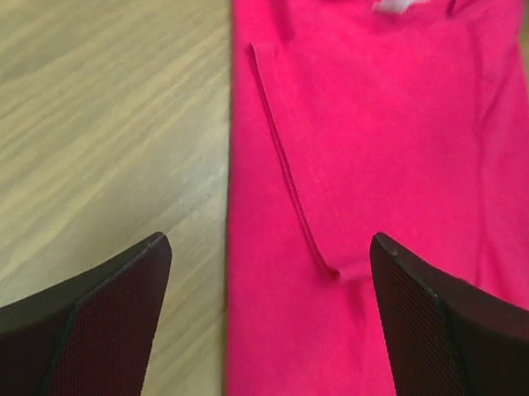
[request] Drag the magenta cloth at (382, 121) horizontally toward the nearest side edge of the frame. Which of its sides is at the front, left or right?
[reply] right
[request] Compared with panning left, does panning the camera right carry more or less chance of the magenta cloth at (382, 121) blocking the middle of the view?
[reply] more
